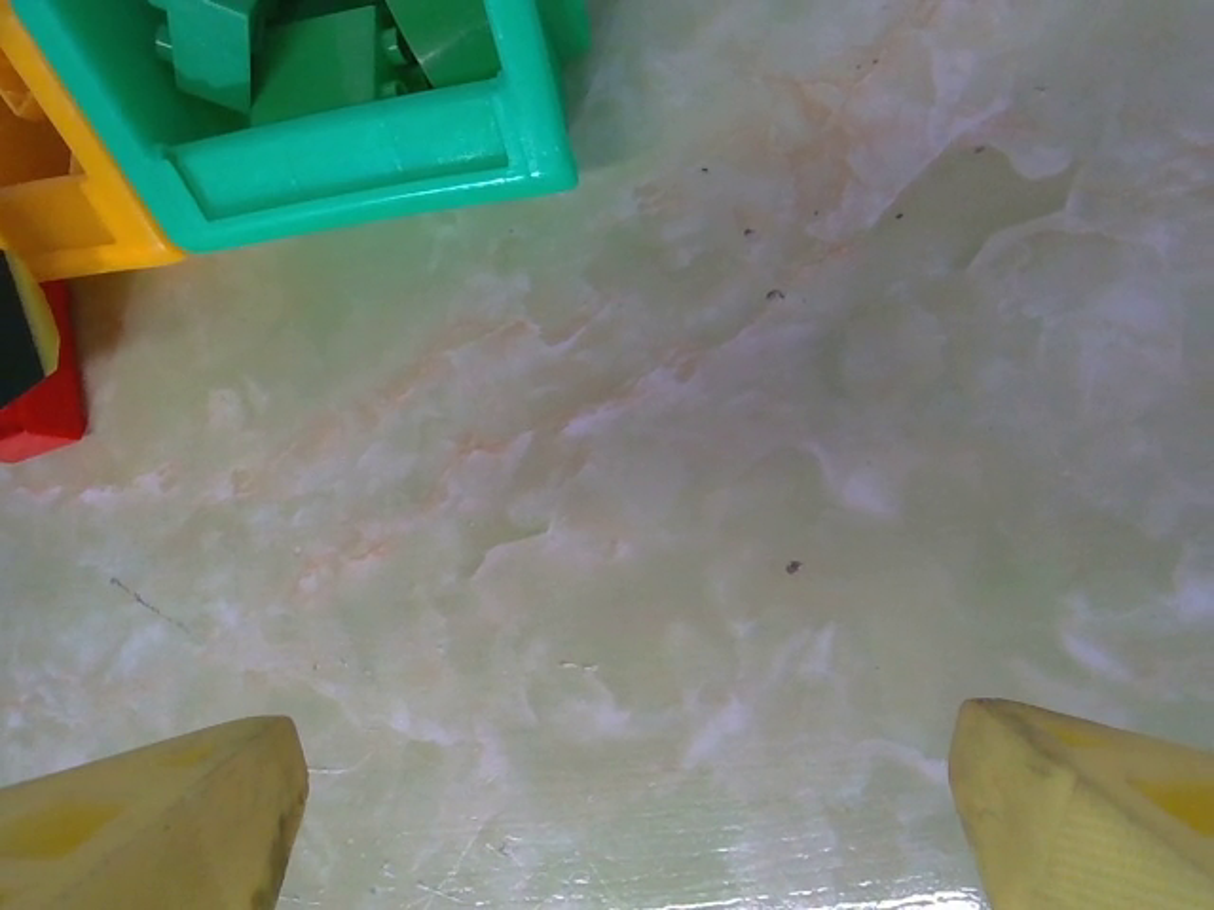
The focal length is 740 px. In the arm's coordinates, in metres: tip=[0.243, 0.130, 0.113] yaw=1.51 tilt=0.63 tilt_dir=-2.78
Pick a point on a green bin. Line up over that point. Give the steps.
Green bin: pixel (361, 152)
Going straight down, the gripper lands at: (738, 645)
Error right in the picture ≈ -0.083 m
Error up in the picture ≈ 0.126 m
Picture right, in the arm's axes = (cos(yaw), sin(yaw)) = (cos(1.51), sin(1.51)) = (0.061, 0.998)
Picture up, in the arm's axes = (-sin(yaw), cos(yaw)) = (-0.998, 0.061)
Move = error right × picture right + error up × picture up = -0.083 × (0.061, 0.998) + 0.126 × (-0.998, 0.061) = (-0.131, -0.075) m
New position = tip + move = (0.243, 0.130) + (-0.131, -0.075) = (0.112, 0.055) m
Distance to move = √((-0.131)² + (-0.075)²) = 0.151 m
Lined up already (within 0.02 m)? 0.151 ≥ 0.02, so no
